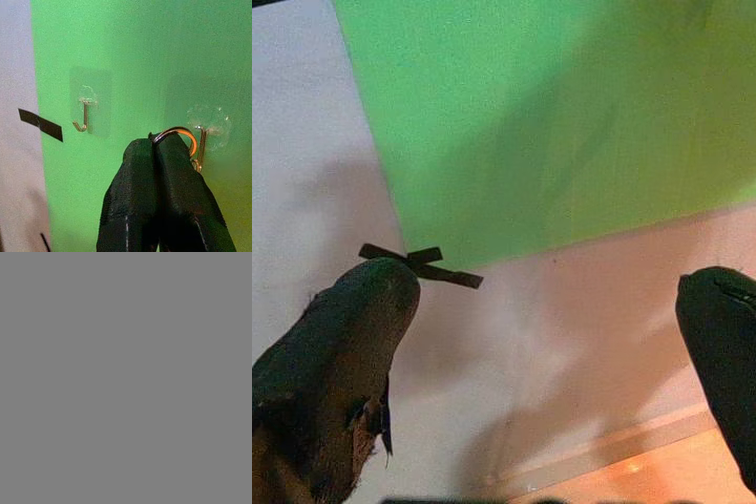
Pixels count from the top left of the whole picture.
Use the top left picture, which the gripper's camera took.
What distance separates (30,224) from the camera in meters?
0.390

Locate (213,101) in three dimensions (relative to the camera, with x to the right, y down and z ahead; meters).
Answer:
(0.048, -0.014, 0.115)

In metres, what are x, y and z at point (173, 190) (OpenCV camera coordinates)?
(0.014, 0.019, 0.063)

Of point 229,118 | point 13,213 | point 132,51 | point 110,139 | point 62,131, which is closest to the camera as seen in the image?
point 229,118

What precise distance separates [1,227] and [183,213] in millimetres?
651

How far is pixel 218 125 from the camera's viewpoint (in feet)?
0.380

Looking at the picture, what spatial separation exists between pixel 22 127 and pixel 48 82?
122 mm

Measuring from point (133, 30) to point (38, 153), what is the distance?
22.9cm

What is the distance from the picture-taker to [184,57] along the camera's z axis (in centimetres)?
12.1

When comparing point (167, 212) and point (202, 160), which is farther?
point (202, 160)

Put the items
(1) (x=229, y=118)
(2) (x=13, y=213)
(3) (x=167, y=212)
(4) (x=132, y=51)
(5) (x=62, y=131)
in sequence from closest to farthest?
(3) (x=167, y=212), (1) (x=229, y=118), (4) (x=132, y=51), (5) (x=62, y=131), (2) (x=13, y=213)

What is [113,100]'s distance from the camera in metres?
0.170

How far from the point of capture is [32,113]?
0.289 meters

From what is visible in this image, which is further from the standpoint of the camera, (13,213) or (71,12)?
(13,213)

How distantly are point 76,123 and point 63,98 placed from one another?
0.034 m

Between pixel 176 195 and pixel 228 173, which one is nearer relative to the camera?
pixel 176 195

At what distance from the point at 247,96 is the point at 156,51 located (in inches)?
2.39

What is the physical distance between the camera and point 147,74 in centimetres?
14.2

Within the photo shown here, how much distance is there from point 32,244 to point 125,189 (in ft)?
1.439

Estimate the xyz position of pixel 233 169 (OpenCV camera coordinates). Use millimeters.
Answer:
(59, 24, 115)

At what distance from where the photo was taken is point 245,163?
0.110 m

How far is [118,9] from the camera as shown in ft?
0.484

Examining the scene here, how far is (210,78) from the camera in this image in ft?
0.373
